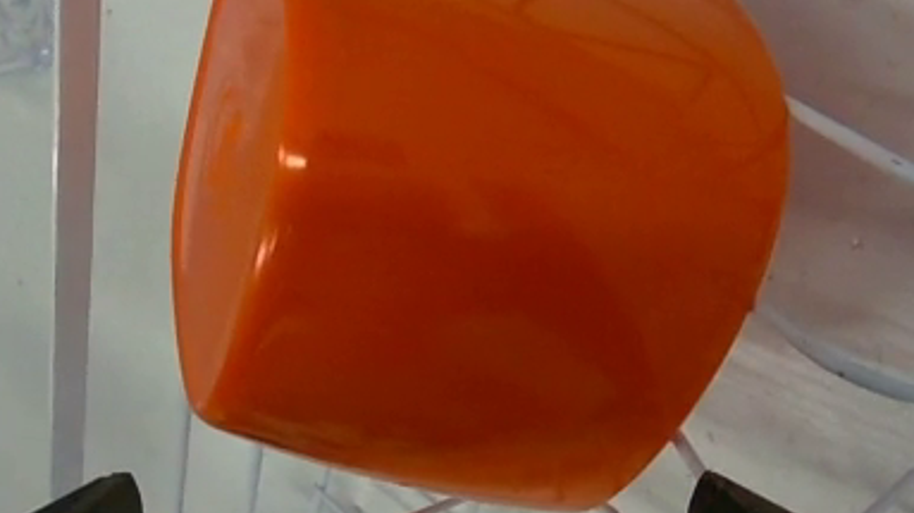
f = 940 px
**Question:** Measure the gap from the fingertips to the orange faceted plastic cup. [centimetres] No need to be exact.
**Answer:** 5 centimetres

